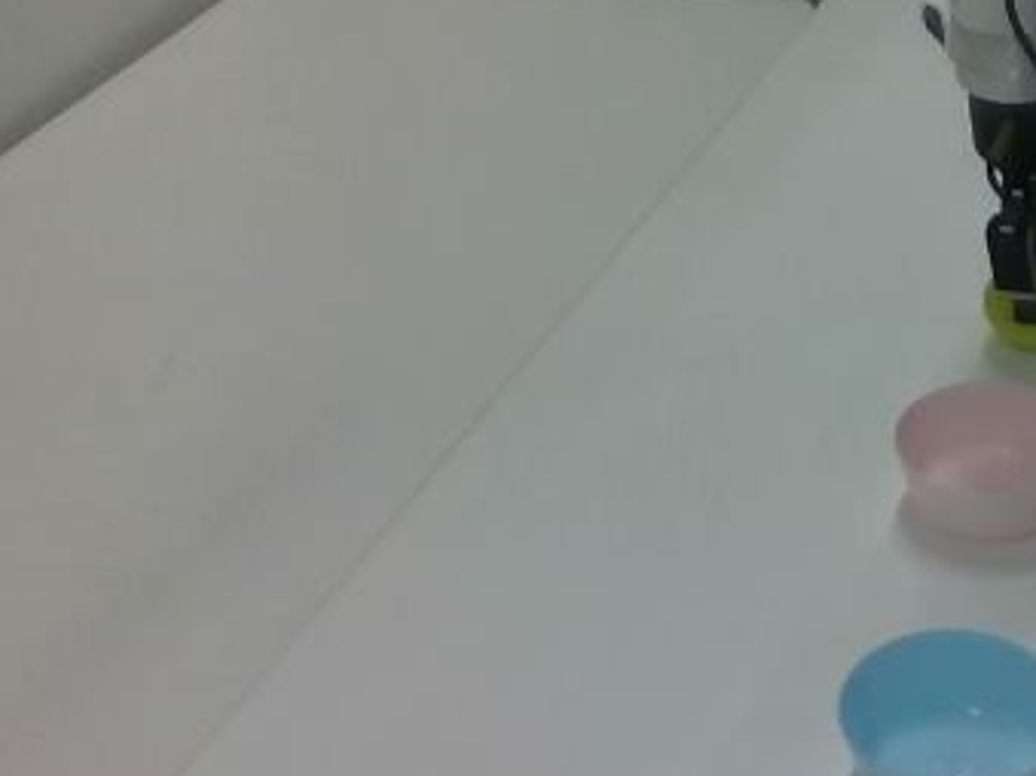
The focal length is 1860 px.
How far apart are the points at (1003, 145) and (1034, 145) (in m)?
0.02
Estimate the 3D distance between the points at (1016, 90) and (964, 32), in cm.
4.6
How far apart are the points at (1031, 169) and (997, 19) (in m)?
0.11
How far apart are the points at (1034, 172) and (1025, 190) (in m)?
0.01
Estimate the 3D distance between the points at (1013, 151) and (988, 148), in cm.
1.8
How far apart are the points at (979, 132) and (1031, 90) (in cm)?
6.0
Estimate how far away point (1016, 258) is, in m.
1.17
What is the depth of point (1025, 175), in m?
1.15
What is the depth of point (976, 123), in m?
1.16
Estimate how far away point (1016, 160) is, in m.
1.15
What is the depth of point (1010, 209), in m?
1.16
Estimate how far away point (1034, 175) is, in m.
1.15
